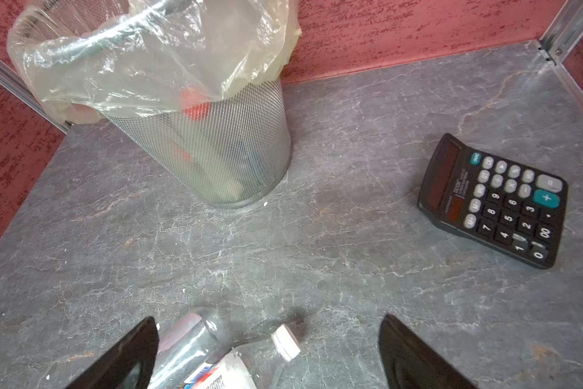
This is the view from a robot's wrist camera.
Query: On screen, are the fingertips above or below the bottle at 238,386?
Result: above
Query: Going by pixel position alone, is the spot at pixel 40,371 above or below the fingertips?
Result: below
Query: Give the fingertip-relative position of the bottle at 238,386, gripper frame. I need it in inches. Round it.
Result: 1 inch left; 7 inches down; 3 inches forward
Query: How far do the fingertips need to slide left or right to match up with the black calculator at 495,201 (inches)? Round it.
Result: 11 inches right
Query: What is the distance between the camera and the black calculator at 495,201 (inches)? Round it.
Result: ~11 inches
